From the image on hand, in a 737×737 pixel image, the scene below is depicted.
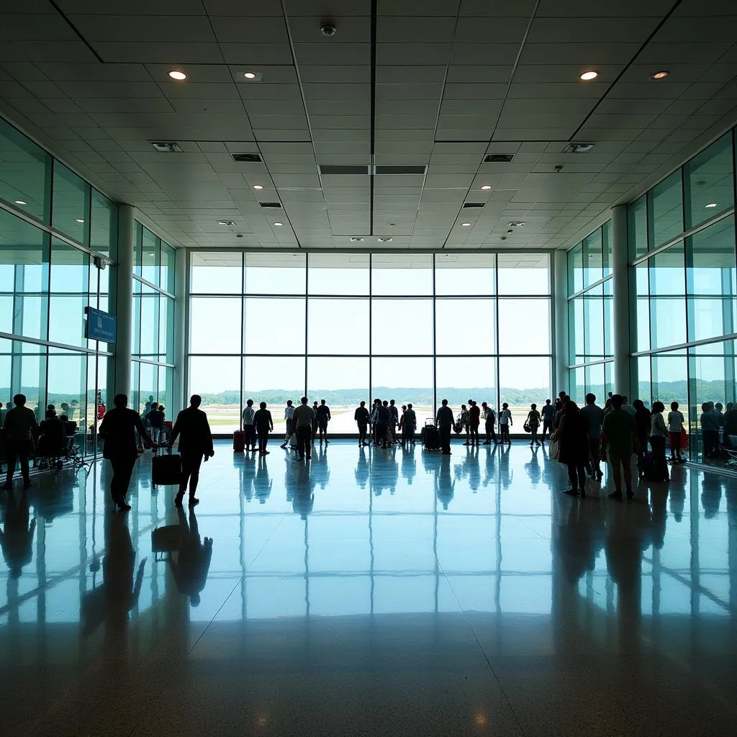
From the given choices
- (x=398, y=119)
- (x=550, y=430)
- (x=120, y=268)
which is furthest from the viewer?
(x=550, y=430)

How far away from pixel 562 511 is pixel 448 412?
33.1 feet

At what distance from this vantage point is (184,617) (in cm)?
409

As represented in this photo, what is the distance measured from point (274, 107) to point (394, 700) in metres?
10.3

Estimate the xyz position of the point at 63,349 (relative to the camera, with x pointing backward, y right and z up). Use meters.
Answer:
(-13.91, -6.87, 0.43)

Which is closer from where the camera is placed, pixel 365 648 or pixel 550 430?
pixel 365 648

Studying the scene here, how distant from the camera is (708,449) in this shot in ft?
43.8

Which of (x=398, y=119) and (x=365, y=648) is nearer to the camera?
(x=365, y=648)

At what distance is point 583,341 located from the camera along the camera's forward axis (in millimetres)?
21234

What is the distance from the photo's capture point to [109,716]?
110 inches

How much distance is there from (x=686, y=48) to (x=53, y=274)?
12.6 meters

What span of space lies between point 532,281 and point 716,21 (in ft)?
51.1

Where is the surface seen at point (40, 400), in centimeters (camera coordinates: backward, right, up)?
(-1291, -686, -67)

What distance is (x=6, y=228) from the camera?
39.0ft

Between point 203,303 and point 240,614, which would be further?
point 203,303

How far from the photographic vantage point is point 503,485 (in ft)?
35.4

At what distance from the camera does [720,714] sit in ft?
9.24

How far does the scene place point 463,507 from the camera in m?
8.39

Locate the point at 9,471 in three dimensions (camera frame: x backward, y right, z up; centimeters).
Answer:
(-1026, -597, -171)

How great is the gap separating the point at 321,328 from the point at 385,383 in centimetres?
315

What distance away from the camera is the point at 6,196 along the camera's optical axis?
465 inches

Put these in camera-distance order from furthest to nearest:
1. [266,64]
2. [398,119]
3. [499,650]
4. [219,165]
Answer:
[219,165] → [398,119] → [266,64] → [499,650]

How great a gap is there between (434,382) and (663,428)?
39.8ft
